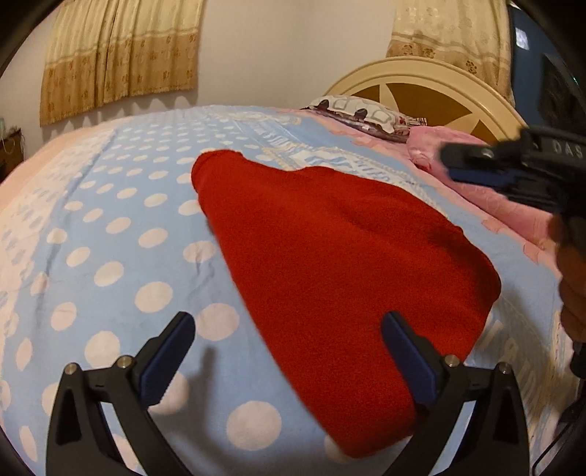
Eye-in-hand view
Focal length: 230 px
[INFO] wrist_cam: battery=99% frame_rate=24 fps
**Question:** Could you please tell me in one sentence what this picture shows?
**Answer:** A piece of red fabric lies on a bed with a dotted cover, with dark gripper fingers in the foreground.

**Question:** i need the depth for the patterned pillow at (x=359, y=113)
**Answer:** 0.885 m

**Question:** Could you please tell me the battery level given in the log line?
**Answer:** 99%

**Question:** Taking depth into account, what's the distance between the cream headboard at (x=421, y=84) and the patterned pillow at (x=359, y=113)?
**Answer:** 0.454 m

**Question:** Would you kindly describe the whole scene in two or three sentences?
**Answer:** This is a bedroom with a bed covered in light blue fabric with pale dots, and a red cloth item is spread on top. Behind it are a rounded headboard, a patterned pillow and some pink fabric, with patterned curtains further back. Black gripper fingers reach in from the bottom, and part of a dark robotic device shows at the right.

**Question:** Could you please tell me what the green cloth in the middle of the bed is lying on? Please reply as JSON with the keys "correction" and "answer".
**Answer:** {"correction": "The cloth in the middle of the bed is red, not green.", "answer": "It is lying on the bed cover."}

